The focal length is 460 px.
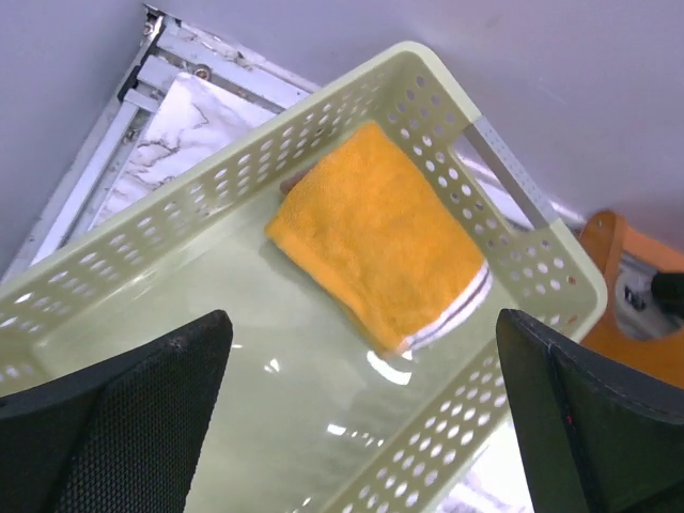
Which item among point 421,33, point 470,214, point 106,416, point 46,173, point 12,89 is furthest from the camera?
point 470,214

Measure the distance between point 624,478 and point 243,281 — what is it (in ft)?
0.868

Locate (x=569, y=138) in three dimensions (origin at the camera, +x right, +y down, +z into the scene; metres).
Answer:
(0.155, -0.081, 0.303)

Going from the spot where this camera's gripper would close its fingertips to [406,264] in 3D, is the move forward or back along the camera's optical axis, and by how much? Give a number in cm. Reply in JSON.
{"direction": "forward", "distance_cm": 13.3}

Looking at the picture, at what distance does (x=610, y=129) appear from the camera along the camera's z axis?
0.916 ft

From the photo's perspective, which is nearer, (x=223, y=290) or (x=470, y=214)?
(x=223, y=290)

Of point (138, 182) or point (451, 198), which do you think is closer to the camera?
point (138, 182)

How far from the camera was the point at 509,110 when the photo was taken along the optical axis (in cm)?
30.2

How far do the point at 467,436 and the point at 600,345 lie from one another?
0.407 ft

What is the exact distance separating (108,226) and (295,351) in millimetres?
138

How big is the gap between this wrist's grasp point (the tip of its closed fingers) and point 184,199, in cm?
14.5

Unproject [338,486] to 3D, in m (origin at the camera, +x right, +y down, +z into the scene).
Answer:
(-0.002, 0.151, 0.302)

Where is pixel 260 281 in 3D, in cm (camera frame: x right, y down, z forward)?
(-5.3, 1.7, 31.2)

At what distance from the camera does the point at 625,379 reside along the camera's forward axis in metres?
0.082

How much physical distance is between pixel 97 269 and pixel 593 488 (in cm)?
24.4

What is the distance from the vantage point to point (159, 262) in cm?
30.0

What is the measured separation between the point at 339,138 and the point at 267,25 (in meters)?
0.085

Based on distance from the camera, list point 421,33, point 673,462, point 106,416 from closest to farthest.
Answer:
point 673,462 < point 106,416 < point 421,33

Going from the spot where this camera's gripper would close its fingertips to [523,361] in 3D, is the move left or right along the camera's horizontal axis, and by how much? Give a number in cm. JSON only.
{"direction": "right", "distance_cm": 4.2}

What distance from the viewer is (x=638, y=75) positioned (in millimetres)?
232

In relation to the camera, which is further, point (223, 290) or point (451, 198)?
point (451, 198)

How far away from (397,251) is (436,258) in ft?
0.084

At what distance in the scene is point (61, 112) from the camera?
283mm

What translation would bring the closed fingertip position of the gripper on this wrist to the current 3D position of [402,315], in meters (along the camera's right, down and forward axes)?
(0.031, 0.017, 0.139)

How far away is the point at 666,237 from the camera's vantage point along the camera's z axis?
35.3 centimetres

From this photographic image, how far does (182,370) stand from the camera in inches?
4.56

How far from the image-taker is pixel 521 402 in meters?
0.122
